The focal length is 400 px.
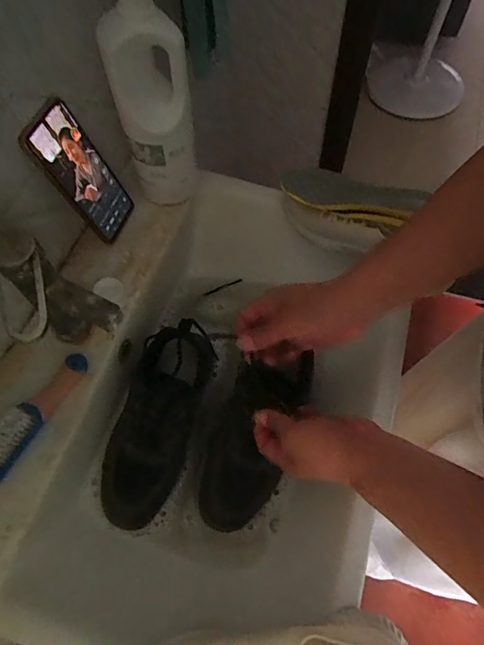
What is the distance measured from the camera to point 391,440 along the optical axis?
343 millimetres

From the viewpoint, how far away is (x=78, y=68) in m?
0.52

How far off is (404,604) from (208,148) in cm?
134.1

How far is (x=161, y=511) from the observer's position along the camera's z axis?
1.651 feet

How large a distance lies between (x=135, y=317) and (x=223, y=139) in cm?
70.9

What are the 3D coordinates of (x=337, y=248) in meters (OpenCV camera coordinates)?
(0.133, -0.103, 0.559)

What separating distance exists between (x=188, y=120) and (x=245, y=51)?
0.43 m

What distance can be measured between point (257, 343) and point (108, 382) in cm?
22.2

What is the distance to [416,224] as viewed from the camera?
0.35 meters

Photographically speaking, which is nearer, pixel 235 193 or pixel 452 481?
pixel 452 481

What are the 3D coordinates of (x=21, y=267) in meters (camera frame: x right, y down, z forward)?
(-0.197, -0.049, 0.360)

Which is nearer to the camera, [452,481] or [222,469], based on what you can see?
[452,481]

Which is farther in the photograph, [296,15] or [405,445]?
[296,15]

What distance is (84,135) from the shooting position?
0.50m

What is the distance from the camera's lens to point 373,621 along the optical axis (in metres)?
0.36

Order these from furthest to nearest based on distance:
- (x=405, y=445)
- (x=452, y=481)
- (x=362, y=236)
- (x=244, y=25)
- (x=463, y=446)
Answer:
(x=244, y=25), (x=362, y=236), (x=463, y=446), (x=405, y=445), (x=452, y=481)

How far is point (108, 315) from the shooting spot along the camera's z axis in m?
0.40

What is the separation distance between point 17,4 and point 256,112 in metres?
0.68

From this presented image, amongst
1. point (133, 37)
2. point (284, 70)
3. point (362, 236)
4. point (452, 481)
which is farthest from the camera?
point (284, 70)

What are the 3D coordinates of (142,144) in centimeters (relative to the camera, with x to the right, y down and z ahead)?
(-12.5, -22.3, 50.4)

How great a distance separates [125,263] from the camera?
0.56 m

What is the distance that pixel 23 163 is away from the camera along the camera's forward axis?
43.4 cm

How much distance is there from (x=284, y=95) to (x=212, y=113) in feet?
0.62
